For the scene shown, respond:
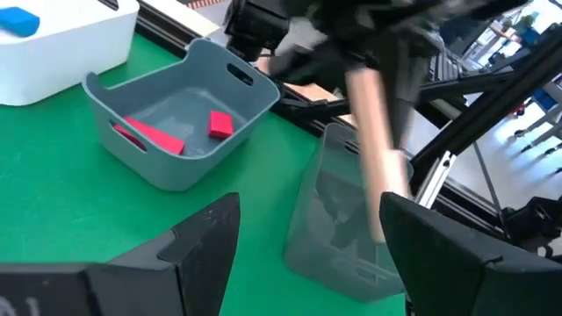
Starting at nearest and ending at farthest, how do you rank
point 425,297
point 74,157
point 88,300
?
point 88,300, point 425,297, point 74,157

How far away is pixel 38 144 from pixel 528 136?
4.414 metres

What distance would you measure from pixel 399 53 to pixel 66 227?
29.9cm

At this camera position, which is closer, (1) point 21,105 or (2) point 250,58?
(1) point 21,105

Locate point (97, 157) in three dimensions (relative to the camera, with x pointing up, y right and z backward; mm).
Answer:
(4, -197, -299)

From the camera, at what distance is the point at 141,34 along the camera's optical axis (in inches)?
18.25

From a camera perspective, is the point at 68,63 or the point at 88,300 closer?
the point at 88,300

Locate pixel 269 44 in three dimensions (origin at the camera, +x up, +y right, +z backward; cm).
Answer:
(18.4, -2.2, -44.8)

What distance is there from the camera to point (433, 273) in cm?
7.5

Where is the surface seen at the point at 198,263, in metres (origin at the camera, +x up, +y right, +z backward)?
(-0.025, -0.021, -0.069)

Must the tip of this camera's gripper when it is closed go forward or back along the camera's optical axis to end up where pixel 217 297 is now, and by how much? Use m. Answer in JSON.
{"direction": "back", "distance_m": 0.026}

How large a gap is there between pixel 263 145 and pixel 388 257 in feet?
0.742

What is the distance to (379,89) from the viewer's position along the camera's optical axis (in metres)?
0.196

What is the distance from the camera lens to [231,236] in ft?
0.309

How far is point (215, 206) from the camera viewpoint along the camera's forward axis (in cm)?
9.3

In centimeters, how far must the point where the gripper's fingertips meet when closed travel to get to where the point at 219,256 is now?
4.0

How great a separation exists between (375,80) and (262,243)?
207 millimetres

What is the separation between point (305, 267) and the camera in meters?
0.289

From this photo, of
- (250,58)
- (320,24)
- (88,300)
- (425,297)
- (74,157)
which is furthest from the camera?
(250,58)

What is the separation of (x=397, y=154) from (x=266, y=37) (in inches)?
12.42

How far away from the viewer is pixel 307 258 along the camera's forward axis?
0.275 meters

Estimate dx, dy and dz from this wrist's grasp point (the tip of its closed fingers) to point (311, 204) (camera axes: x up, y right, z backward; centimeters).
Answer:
(-2.3, 1.7, -16.4)

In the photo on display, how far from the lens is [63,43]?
0.287 m

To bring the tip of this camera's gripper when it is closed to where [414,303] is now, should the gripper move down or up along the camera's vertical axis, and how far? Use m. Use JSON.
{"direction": "down", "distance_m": 0.024}

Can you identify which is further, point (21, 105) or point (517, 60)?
point (517, 60)

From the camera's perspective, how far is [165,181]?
281 mm

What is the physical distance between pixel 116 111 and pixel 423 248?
334 mm
